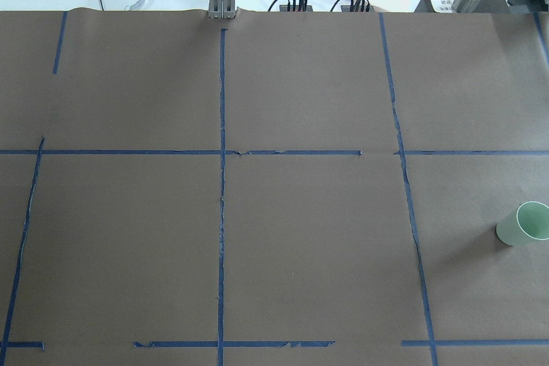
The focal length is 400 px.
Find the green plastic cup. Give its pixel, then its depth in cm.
(535, 220), 80.0 cm
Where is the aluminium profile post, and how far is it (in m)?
(221, 5), 0.994 m
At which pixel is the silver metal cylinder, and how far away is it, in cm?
(465, 2), 107.6 cm
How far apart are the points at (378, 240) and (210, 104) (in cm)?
47.9
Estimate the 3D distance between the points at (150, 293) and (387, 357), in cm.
46.6
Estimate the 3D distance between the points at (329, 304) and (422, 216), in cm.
27.9
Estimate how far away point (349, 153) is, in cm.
89.8
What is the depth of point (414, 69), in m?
0.98
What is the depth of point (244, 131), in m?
0.92
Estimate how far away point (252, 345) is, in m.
0.76
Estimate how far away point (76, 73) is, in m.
0.97
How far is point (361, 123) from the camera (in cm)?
93.1
